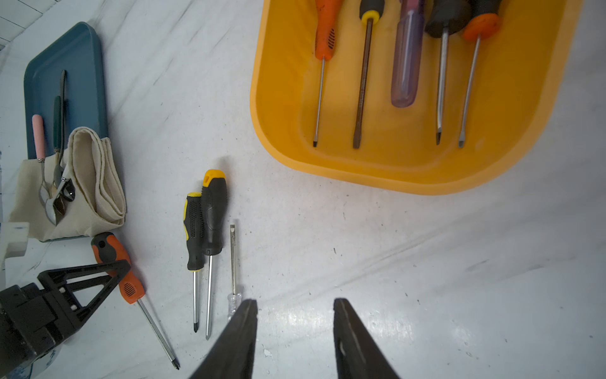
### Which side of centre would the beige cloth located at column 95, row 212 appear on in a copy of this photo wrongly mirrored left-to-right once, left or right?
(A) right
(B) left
A

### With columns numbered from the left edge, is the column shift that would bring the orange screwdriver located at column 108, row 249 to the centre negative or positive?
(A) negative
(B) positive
B

